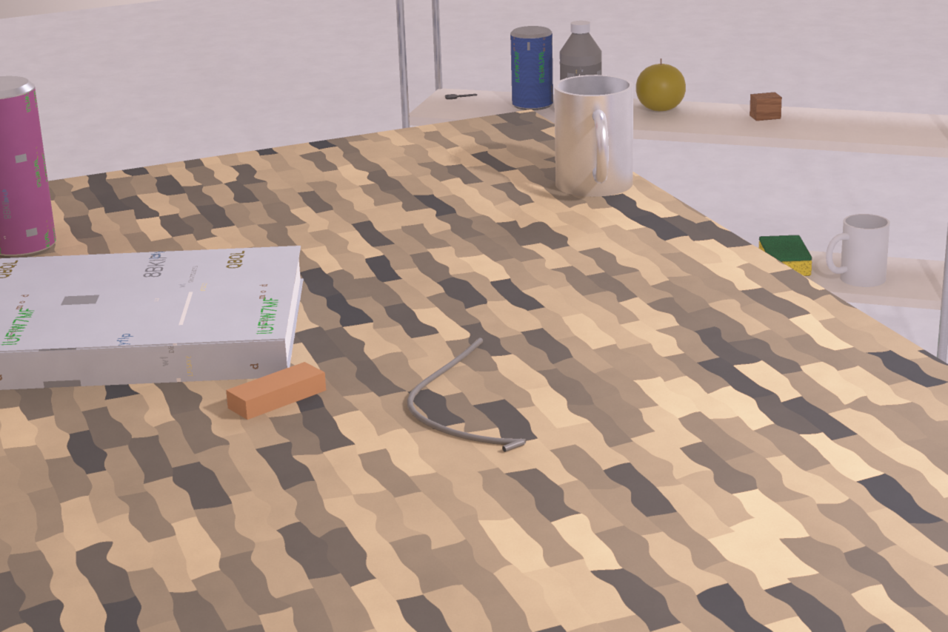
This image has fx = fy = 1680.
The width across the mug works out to six centimetres.
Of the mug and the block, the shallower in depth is the block.
